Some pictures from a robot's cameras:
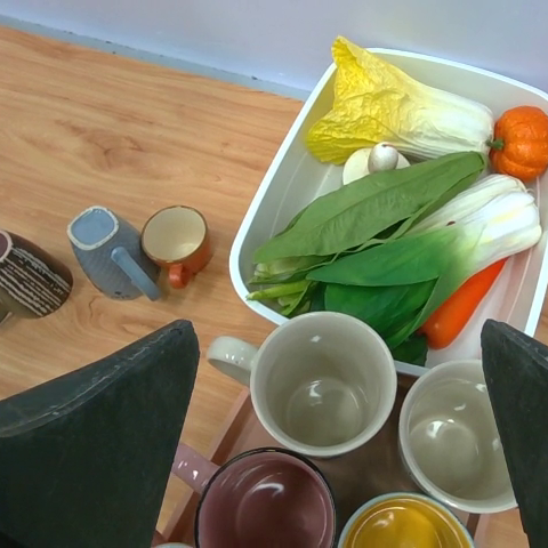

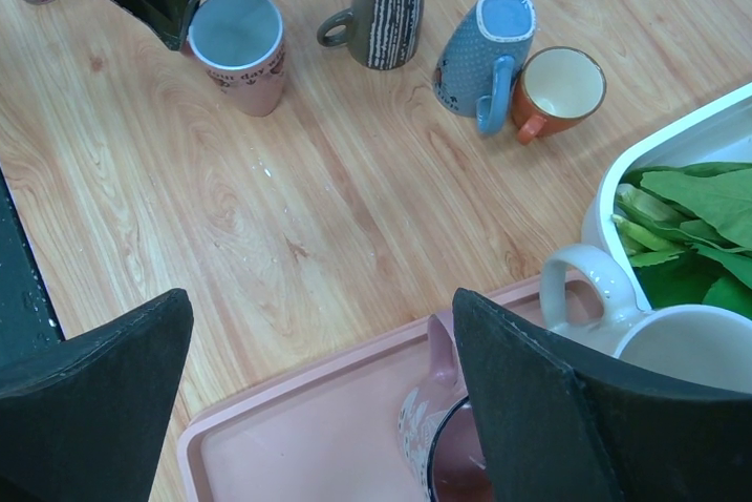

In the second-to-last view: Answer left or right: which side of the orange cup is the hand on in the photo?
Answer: right
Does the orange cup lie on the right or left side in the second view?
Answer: right
